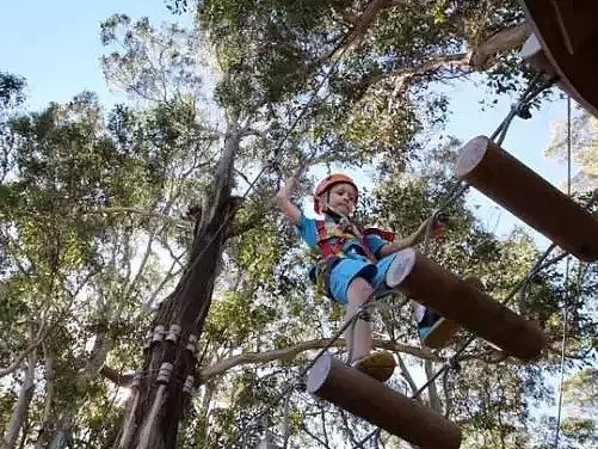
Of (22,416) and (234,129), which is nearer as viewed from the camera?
(22,416)

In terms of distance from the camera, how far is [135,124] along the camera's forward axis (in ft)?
25.7

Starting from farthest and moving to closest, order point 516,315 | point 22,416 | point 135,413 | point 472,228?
point 472,228 > point 22,416 > point 135,413 > point 516,315

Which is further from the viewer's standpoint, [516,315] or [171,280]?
[171,280]

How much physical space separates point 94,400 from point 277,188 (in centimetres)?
235

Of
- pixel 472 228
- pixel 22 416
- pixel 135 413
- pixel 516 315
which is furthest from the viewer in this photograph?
pixel 472 228

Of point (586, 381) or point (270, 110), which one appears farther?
point (586, 381)

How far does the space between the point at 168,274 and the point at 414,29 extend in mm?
3415

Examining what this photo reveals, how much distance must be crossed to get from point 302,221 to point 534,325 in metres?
1.41

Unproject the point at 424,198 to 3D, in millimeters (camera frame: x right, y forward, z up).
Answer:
(1000, 6878, 205)

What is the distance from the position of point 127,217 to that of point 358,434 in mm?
2951

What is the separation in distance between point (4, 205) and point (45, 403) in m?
1.71

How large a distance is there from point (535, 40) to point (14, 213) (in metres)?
5.90

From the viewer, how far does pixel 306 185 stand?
26.5 ft

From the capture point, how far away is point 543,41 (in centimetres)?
182

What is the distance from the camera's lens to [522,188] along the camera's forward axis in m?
1.99

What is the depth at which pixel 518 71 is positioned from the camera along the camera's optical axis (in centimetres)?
579

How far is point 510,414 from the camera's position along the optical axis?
8193mm

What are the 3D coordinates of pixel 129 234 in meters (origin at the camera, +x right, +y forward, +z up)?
(-1.62, 8.22, -0.10)

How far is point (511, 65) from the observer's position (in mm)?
5857

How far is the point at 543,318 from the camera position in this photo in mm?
6369

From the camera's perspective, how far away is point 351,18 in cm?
698

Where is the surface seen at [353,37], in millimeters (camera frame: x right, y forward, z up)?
(449, 7042, 1528)
